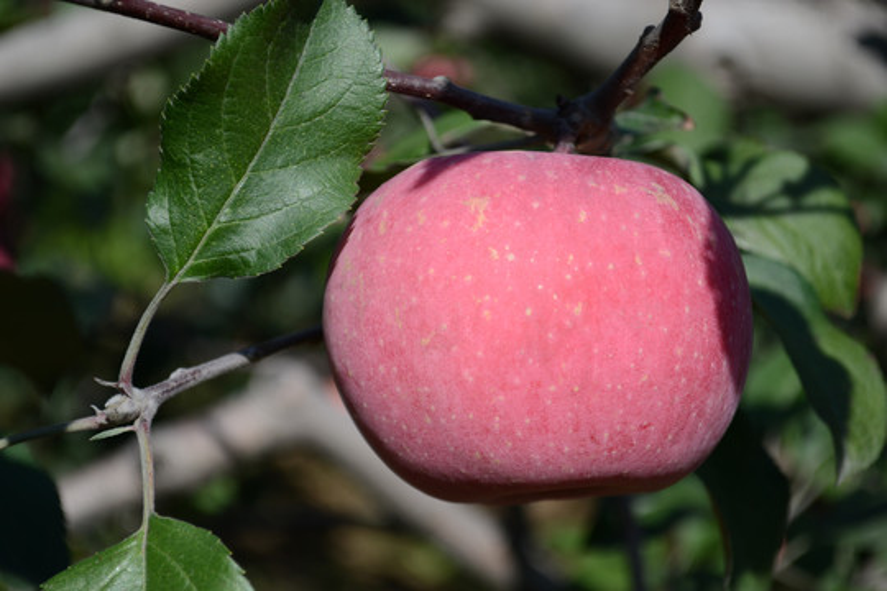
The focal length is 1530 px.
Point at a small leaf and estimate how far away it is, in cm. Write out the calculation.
Position in the image: (789, 217)
Edge pixels: (715, 151), (858, 284)
Apparent size = √((858 - 715)² + (284 - 151)²) = 195 px
Real size ≈ 4.5 cm
Depth = focal length × real size / apparent size = 1530 × 4.5 / 195 = 35.3 cm
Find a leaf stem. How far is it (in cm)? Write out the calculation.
Position in the image: (147, 467)
Edge pixels: (143, 416), (147, 527)
Apparent size = √((147 - 143)² + (527 - 416)²) = 111 px
Real size ≈ 2.0 cm
Depth = focal length × real size / apparent size = 1530 × 2.0 / 111 = 27.6 cm
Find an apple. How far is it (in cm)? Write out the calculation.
Position in the image: (537, 325)
Edge pixels: (324, 316), (751, 339)
Apparent size = √((751 - 324)² + (339 - 316)²) = 428 px
Real size ≈ 7.8 cm
Depth = focal length × real size / apparent size = 1530 × 7.8 / 428 = 27.9 cm
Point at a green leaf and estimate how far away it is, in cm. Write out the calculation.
Position in the image: (825, 365)
Edge pixels: (758, 256), (876, 458)
Apparent size = √((876 - 758)² + (458 - 256)²) = 234 px
Real size ≈ 4.9 cm
Depth = focal length × real size / apparent size = 1530 × 4.9 / 234 = 32.0 cm
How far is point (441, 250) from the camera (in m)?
0.279
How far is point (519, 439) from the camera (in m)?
0.277
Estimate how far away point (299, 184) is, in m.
0.286
